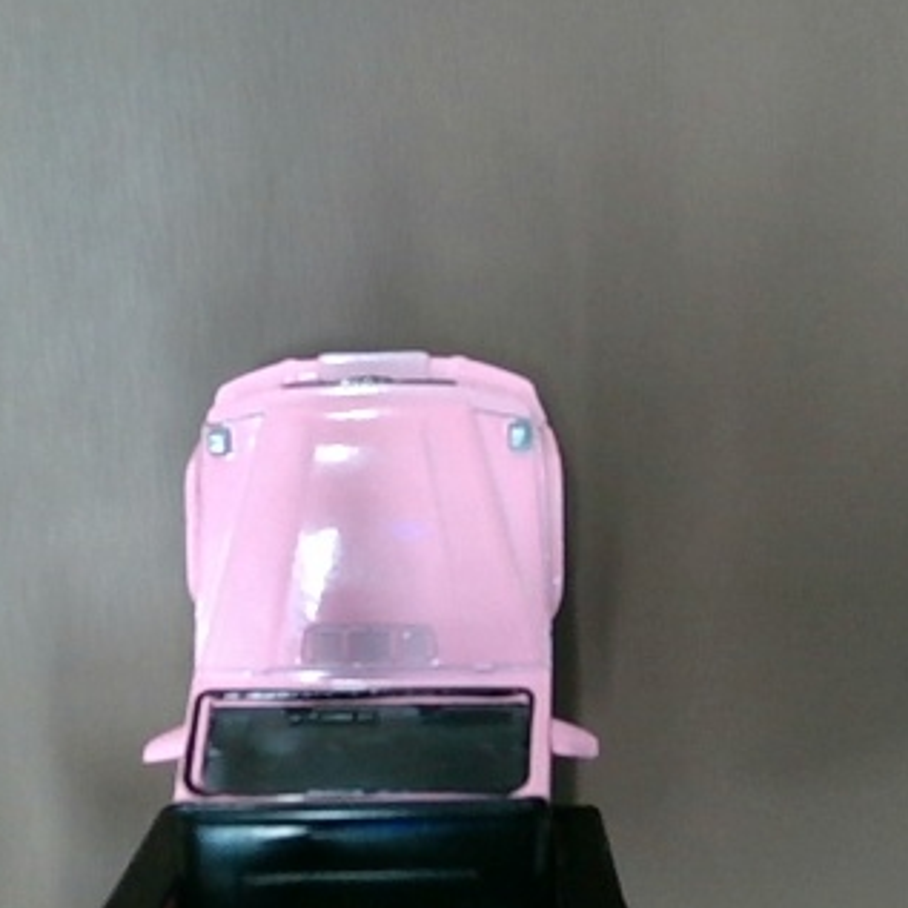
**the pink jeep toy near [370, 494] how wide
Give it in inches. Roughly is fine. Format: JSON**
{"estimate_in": 2}

